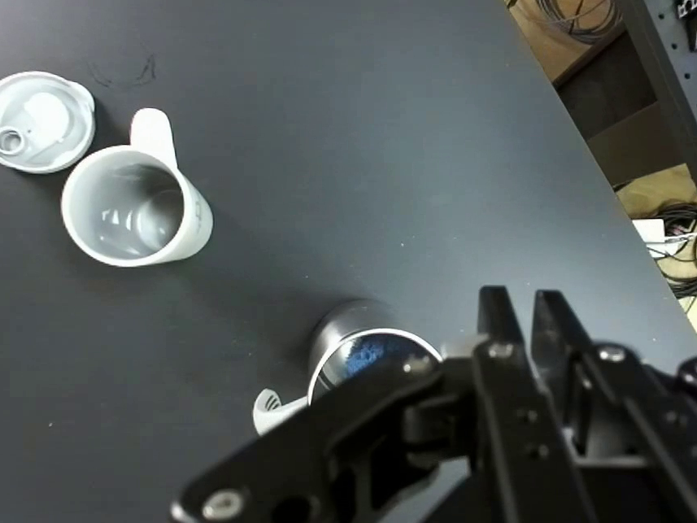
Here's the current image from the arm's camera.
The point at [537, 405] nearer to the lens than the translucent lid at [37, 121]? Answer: Yep
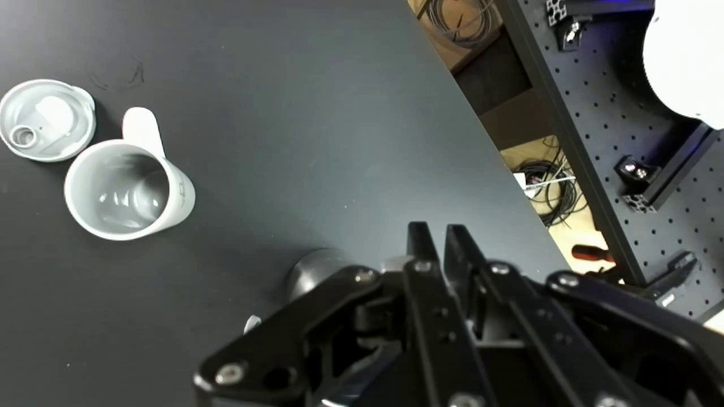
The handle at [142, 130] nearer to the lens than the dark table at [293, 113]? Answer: Yep
